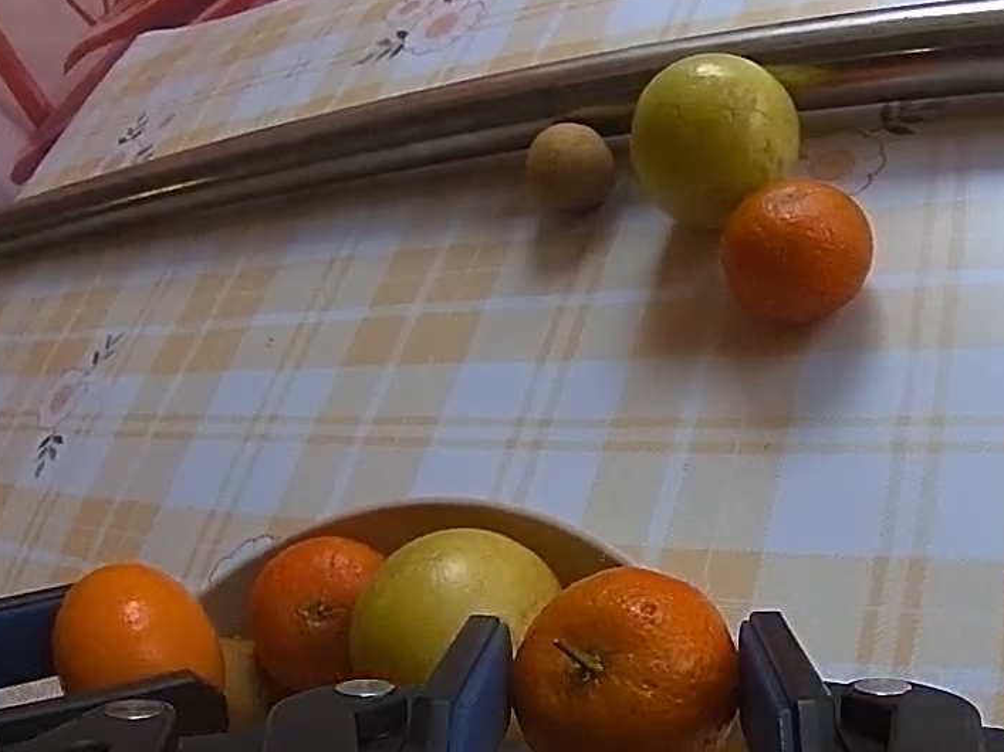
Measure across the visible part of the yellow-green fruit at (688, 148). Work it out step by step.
Real size ≈ 4.6 cm
Edge pixels: (640, 186), (779, 81)
Size in the image = √((779 - 640)² + (186 - 81)²) = 174 px
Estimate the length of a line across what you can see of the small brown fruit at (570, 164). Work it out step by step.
Real size ≈ 2.7 cm
Edge pixels: (570, 122), (570, 212)
Size in the image = 212 - 122 = 90 px
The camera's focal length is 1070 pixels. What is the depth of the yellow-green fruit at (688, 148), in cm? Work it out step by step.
Depth = focal length · real size / size in the image = 1070 · 4.6 / 174 = 28.3 cm
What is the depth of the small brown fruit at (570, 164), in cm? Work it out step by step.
Depth = focal length · real size / size in the image = 1070 · 2.7 / 90 = 32.1 cm
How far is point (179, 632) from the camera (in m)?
0.187
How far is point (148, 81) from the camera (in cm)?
57.5
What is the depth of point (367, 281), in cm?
35.5
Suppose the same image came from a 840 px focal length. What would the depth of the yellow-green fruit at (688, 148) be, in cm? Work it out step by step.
Depth = focal length · real size / size in the image = 840 · 4.6 / 174 = 22.2 cm
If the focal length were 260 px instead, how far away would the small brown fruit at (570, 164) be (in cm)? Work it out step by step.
Depth = focal length · real size / size in the image = 260 · 2.7 / 90 = 7.8 cm
